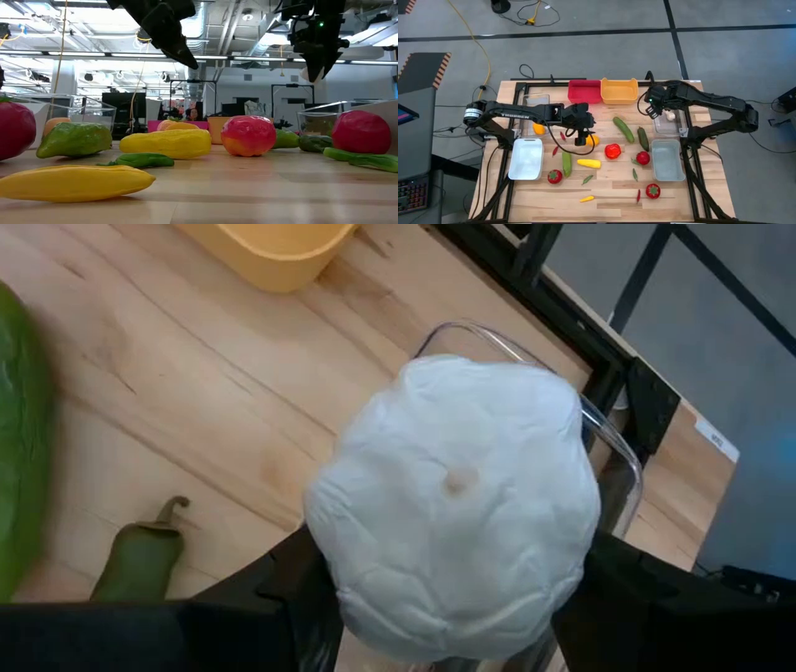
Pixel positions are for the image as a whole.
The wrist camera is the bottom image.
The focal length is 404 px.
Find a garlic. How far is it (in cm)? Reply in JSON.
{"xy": [454, 504], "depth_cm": 6.9}
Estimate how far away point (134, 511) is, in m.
0.236
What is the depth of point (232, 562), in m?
0.252
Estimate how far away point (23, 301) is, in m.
0.221
